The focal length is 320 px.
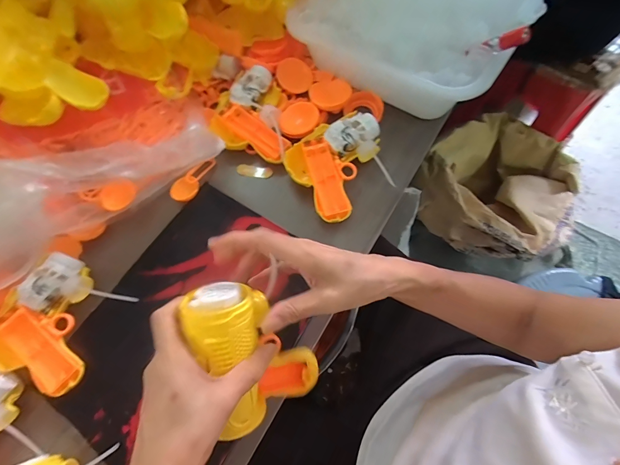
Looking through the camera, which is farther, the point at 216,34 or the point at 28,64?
the point at 216,34

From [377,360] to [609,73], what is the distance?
98.6 cm

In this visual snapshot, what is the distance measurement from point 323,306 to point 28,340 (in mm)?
348

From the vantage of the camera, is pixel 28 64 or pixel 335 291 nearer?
pixel 335 291

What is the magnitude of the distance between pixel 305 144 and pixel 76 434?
428 millimetres

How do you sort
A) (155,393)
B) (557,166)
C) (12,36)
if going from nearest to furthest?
(155,393), (12,36), (557,166)

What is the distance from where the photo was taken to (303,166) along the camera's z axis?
0.441m

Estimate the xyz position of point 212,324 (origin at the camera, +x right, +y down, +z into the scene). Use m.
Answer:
(-0.073, 0.070, 0.238)

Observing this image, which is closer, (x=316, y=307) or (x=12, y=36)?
(x=316, y=307)

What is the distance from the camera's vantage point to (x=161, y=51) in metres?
0.429

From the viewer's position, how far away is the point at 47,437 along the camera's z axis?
33.9cm

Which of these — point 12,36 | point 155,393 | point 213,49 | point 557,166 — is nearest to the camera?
point 155,393

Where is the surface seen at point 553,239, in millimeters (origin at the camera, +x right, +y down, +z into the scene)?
(563, 16, 729)

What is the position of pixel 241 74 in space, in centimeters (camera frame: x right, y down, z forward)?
(-10.7, -24.6, 49.2)

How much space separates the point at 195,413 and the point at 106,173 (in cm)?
28.7

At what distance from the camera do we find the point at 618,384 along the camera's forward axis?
20.6cm

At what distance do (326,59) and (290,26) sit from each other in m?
0.066

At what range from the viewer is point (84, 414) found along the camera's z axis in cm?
34.6

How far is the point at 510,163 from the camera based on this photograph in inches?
41.28

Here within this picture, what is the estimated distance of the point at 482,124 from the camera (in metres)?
0.943

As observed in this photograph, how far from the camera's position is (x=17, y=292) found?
36.9 cm

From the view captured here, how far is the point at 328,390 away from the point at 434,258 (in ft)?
2.065

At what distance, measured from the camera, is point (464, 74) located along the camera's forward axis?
404mm
